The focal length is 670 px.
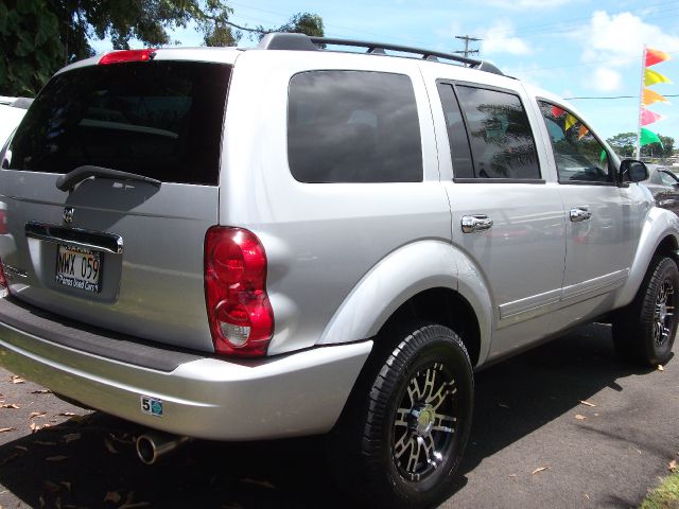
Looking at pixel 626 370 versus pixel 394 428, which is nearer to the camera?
pixel 394 428

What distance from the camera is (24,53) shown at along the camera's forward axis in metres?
10.7

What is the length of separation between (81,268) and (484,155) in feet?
6.44

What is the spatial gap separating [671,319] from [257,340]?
4.19 meters

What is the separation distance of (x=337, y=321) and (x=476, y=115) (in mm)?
1489

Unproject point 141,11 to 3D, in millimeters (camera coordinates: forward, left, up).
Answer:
(14844, 4355, 5359)

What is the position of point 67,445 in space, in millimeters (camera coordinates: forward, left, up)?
(3596, 1451, -1021)

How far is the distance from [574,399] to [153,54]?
349 cm

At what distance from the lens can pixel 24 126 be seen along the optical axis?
324 centimetres

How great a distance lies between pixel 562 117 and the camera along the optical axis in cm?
422

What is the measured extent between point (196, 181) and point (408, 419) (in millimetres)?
1361

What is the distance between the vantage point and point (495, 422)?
13.4ft

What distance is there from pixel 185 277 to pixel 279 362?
0.45 metres

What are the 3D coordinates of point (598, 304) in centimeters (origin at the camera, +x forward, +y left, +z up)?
(440, -169, -33)

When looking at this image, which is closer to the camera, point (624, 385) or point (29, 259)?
point (29, 259)

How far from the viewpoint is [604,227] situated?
421cm

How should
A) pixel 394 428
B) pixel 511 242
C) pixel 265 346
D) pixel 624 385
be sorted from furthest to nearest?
pixel 624 385 → pixel 511 242 → pixel 394 428 → pixel 265 346

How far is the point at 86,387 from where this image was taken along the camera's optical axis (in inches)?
99.6

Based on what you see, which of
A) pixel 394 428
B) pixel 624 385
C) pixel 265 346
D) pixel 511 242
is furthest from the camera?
pixel 624 385

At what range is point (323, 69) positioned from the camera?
2.70 m

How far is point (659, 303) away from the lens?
5156 mm

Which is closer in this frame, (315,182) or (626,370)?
(315,182)

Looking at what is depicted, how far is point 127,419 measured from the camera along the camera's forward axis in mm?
2479
